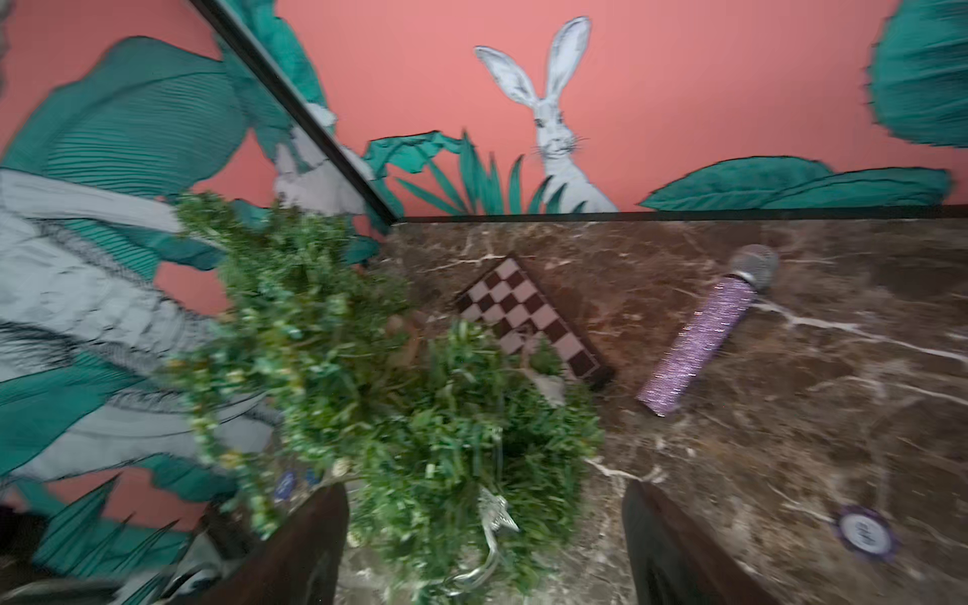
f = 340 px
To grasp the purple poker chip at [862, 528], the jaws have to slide right.
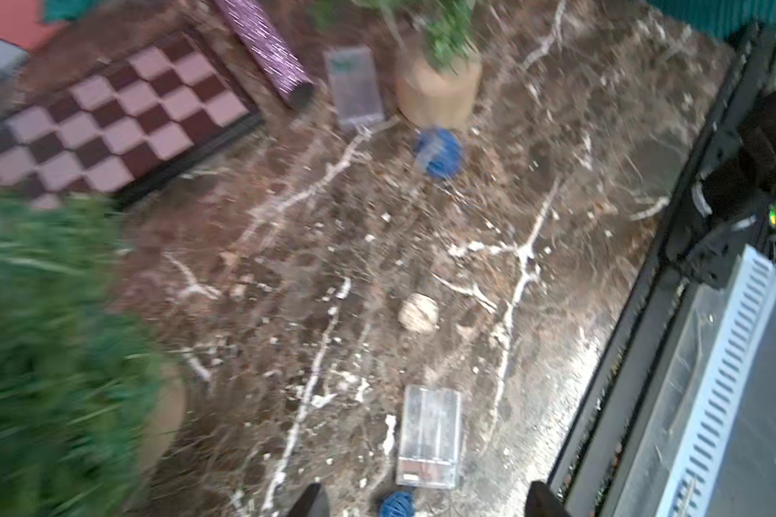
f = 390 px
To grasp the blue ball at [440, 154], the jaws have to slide right.
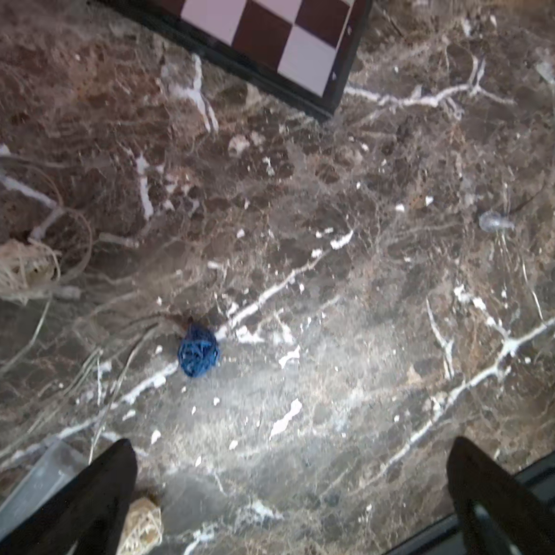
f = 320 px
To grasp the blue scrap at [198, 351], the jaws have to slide left.
